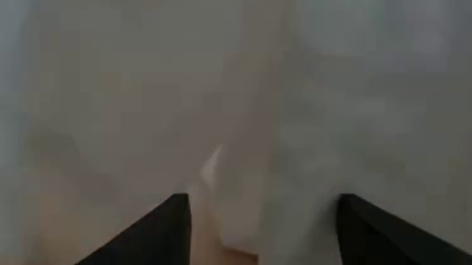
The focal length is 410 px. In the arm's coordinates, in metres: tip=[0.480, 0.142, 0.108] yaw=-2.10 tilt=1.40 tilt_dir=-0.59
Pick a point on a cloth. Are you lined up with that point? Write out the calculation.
Cloth: pixel (379, 43)
Where the gripper would land if it went straight down: (263, 209)
Offset right in the picture: about 0.009 m
Offset up in the picture: about 0.010 m
Picture right, in the arm's axes = (cos(yaw), sin(yaw)) = (cos(-2.10), sin(-2.10)) = (-0.505, -0.863)
Picture up, in the arm's axes = (-sin(yaw), cos(yaw)) = (0.863, -0.505)
Move = offset right * picture right + offset up * picture up = 0.009 * (-0.505, -0.863) + 0.010 * (0.863, -0.505) = (0.004, -0.013) m
New position = tip + move = (0.480, 0.142) + (0.004, -0.013) = (0.484, 0.129) m
Length of the move = sqrt(0.004^2 + (-0.013)^2) = 0.014 m
Lined up (within 0.02 m)? 0.014 < 0.02, so yes
